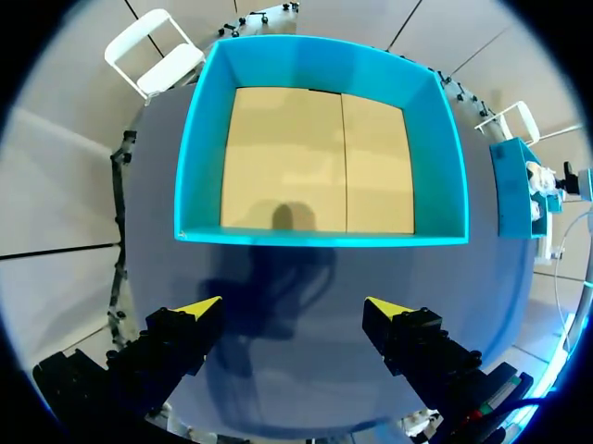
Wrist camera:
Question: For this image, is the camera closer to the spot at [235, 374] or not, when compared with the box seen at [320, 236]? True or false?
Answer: false

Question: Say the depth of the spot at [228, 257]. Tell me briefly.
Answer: Roughly 31.8 cm from the viewpoint.

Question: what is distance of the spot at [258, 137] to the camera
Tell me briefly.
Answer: Close to 31.6 cm.

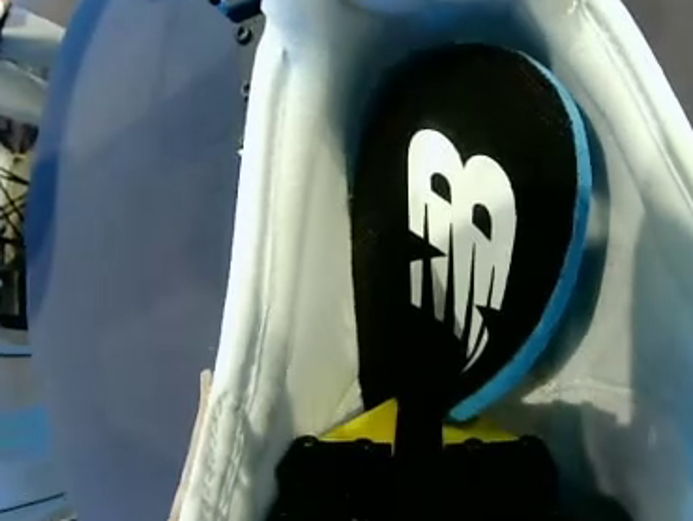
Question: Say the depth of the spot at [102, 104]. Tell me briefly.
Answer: Roughly 24.3 cm from the viewpoint.

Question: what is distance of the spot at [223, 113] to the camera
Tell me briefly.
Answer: Close to 18.7 cm.

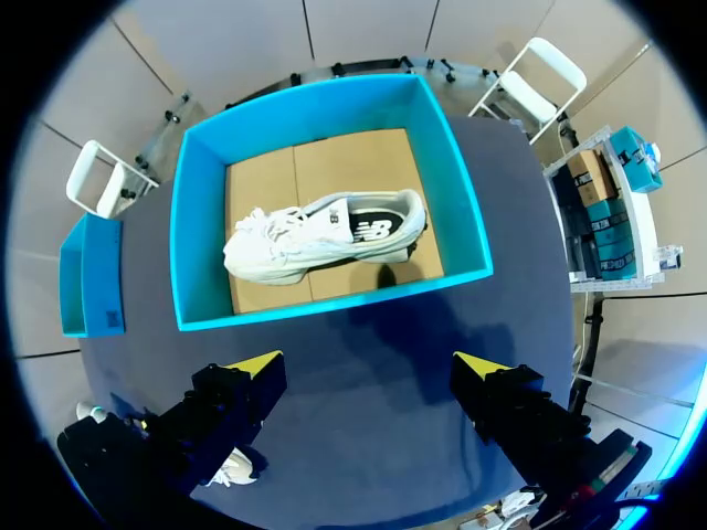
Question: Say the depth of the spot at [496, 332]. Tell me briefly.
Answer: Roughly 35.9 cm from the viewpoint.

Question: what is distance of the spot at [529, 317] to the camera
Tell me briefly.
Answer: Close to 36.2 cm.

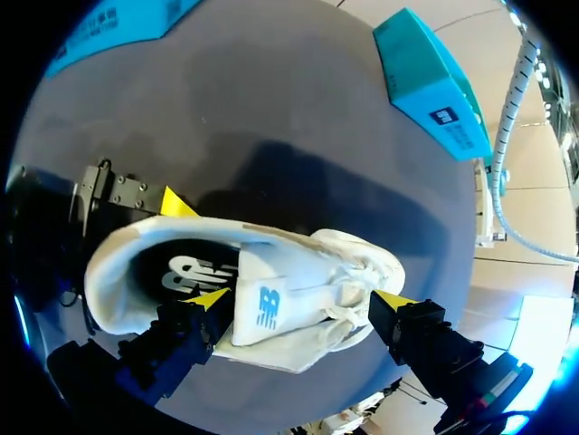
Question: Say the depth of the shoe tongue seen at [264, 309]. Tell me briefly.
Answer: Roughly 9.3 cm from the viewpoint.

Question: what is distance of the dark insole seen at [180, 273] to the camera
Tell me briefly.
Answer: Close to 11.6 cm.

